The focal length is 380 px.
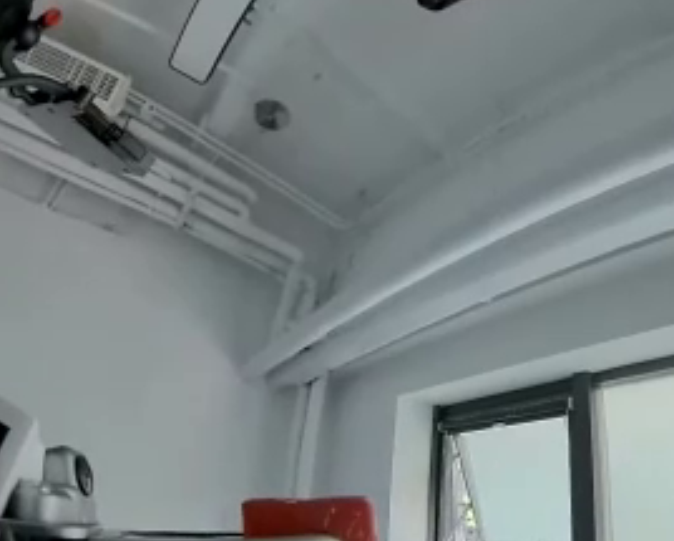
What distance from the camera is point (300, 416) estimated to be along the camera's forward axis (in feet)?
7.698

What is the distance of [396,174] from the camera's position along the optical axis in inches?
102.45

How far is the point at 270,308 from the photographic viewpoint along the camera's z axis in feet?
9.619

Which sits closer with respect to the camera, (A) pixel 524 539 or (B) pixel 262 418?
(A) pixel 524 539

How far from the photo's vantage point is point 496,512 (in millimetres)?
1564

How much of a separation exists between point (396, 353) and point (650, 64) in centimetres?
188.4

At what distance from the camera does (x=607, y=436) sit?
1.104 m

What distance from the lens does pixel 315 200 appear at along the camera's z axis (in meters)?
3.008

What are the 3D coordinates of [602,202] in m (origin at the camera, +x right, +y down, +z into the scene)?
(0.703, -0.237, 0.915)

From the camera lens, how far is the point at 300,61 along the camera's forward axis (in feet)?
7.190

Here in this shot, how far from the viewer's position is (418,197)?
2399 millimetres

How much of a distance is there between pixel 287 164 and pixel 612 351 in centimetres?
235.3

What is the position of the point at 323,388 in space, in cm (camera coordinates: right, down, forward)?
(-11.0, 69.5, 233.7)

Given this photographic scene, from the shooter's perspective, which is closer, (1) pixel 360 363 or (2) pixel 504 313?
(2) pixel 504 313

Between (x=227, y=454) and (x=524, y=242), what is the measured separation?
86.07 inches

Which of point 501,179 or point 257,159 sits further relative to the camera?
point 257,159

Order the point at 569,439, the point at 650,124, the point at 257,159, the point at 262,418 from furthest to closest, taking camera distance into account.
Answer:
1. the point at 257,159
2. the point at 262,418
3. the point at 569,439
4. the point at 650,124

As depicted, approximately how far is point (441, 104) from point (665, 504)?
87.78 inches

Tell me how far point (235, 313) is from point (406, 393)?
1.448 m

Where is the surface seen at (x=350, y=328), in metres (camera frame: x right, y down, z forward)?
(0.059, 0.272, 1.892)

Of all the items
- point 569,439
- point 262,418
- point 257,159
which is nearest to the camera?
point 569,439

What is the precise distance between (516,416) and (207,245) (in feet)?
7.729

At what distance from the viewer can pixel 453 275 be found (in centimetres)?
135.7
